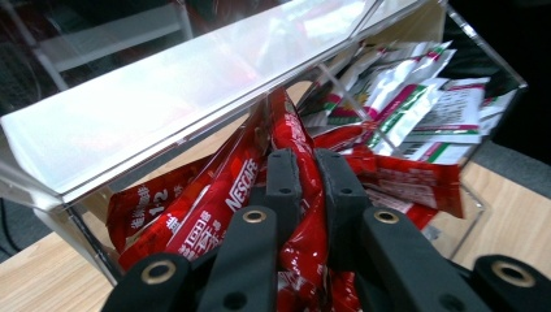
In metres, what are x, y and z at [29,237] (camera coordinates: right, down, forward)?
(-0.926, 0.304, 1.052)

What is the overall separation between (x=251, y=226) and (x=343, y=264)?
31 millimetres

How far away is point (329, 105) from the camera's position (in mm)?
181

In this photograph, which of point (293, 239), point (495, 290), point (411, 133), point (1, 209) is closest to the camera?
point (495, 290)

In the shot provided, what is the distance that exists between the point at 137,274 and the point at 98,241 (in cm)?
5.0

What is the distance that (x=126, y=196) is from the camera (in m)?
0.11

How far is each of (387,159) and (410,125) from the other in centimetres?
4.3

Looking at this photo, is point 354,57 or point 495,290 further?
point 354,57

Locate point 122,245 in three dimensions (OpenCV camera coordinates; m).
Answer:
(-0.055, 0.032, 0.101)

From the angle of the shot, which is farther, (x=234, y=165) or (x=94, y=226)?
(x=234, y=165)

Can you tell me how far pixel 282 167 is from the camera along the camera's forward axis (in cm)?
8.8

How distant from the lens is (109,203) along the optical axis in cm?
10.0

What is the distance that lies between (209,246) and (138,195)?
4.3cm

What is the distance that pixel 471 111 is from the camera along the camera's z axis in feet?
0.57

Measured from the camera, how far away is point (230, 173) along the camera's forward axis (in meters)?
0.12

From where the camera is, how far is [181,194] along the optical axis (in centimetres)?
11.4

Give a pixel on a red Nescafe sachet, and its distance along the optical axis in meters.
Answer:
(290, 130), 0.109 meters

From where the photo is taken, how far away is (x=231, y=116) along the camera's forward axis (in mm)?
110
